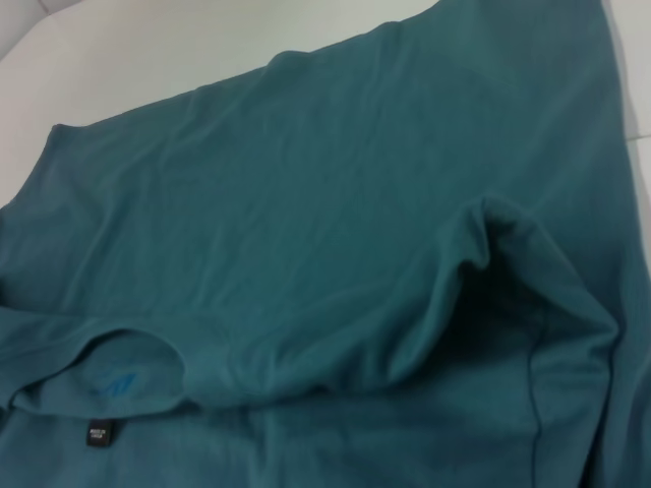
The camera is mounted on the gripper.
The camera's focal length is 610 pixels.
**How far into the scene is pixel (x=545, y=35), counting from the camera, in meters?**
0.401 m

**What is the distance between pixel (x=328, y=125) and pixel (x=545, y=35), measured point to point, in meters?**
0.154 m

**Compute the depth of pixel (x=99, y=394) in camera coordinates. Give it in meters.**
0.346 m

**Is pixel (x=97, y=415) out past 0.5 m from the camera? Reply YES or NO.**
NO

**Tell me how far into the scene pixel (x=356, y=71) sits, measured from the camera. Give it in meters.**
0.476 m

